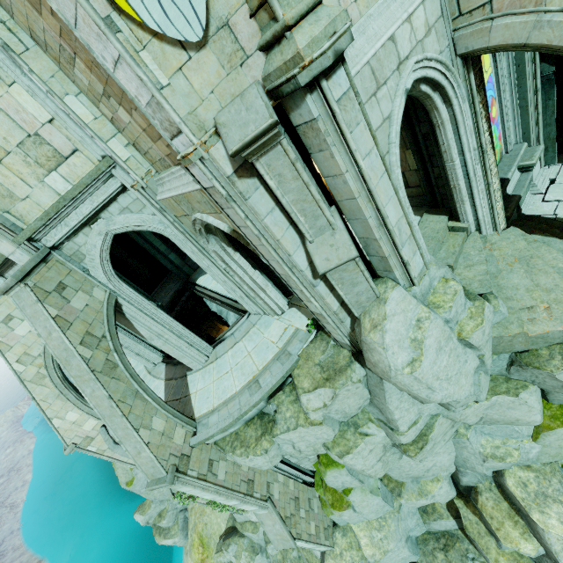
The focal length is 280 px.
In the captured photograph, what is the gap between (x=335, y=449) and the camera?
8.40m

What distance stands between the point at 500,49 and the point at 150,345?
1517 centimetres

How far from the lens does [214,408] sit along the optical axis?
9469 millimetres

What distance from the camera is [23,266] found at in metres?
7.09

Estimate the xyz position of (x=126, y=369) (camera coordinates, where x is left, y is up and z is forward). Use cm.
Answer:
(451, -254, 817)

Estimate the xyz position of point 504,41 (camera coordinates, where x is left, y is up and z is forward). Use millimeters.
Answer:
(-4239, 4557, 5352)

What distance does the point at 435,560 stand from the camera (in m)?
11.7

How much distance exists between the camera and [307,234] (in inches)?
205

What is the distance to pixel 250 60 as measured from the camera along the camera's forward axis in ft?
12.4

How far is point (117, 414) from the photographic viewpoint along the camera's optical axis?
7633mm

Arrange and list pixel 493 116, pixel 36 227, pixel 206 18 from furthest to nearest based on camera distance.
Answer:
pixel 493 116
pixel 36 227
pixel 206 18

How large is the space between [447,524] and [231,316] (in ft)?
44.5

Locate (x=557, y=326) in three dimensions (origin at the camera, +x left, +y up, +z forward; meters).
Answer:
(-6.14, -1.01, 6.27)

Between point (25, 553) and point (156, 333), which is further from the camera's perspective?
point (25, 553)

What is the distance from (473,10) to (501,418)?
9.58 meters

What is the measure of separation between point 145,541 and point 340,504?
29.5 meters

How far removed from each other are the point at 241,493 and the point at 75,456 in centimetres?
4949

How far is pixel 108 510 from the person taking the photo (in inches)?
1271

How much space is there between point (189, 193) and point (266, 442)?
7.35 m

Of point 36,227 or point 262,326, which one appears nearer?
point 36,227

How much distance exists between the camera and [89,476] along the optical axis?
3841 centimetres

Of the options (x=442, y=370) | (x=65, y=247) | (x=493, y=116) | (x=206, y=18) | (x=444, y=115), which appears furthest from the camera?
(x=493, y=116)
